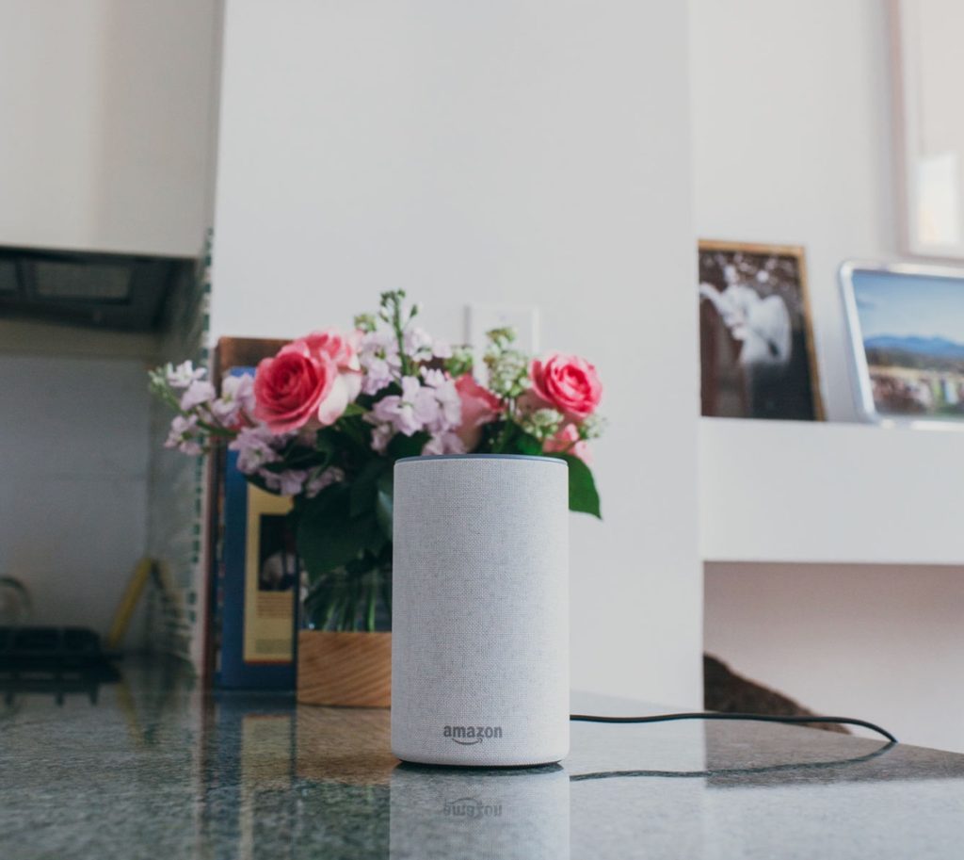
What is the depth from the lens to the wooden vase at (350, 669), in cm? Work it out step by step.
Opposite edges: (296, 669), (391, 669)
Actual size parallel to the image plane ≈ 8.6 cm
Size in the image = 391 - 296 = 95 px
Focal length ≈ 1210 px
Depth = focal length * actual size / size in the image = 1210 * 8.6 / 95 = 109.5 cm
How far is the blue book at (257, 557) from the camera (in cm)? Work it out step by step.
Opposite edges: (233, 451), (231, 689)
Actual size parallel to the image plane ≈ 27.0 cm
Size in the image = sqrt((233 - 231)^2 + (689 - 451)^2) = 238 px
Depth = focal length * actual size / size in the image = 1210 * 27.0 / 238 = 137.3 cm
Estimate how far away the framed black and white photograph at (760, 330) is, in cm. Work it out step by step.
Opposite edges: (762, 245), (764, 419)
Actual size parallel to the image plane ≈ 28.2 cm
Size in the image = sqrt((764 - 762)^2 + (419 - 245)^2) = 174 px
Depth = focal length * actual size / size in the image = 1210 * 28.2 / 174 = 196.1 cm
